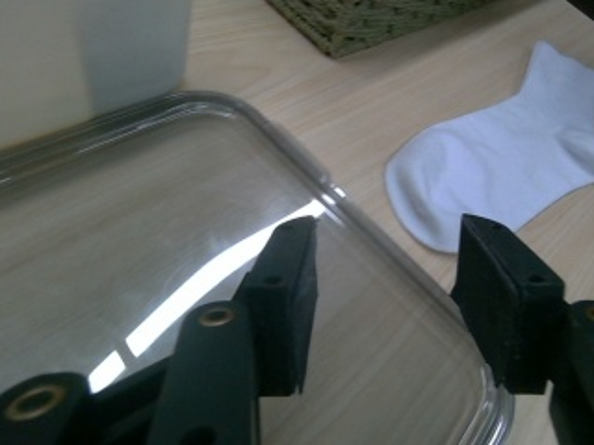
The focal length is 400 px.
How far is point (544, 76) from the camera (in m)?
0.33
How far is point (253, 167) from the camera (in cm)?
18.8
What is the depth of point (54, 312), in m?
0.13
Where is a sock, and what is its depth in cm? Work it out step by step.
Pixel: (502, 175)
Edge pixels: (473, 112), (545, 207)
Size in pixels = √((545 - 473)² + (207 - 112)²) = 119 px
Real size ≈ 8.0 cm
Depth = focal length · real size / size in pixels = 400 · 8.0 / 119 = 26.9 cm
